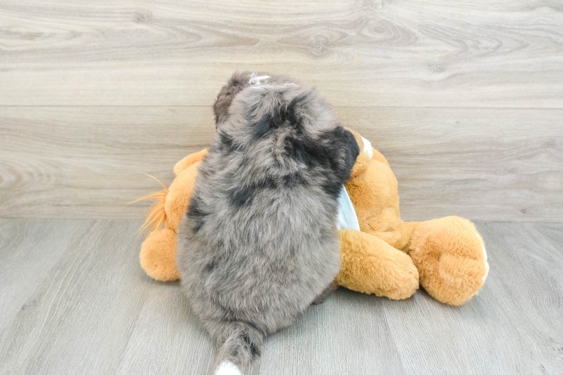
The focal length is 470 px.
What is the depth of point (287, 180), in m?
0.421
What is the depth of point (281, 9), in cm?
56.9
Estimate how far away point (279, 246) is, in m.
0.423
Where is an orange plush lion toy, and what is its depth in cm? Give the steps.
Position in the image: (362, 248)
Endpoints: (153, 211), (486, 254)
Apparent span = sqrt((486 - 153)^2 + (254 - 211)^2) = 336 px
True span: about 36.0 cm
Depth = focal length * true span / apparent span = 470 * 36.0 / 336 = 50.4 cm
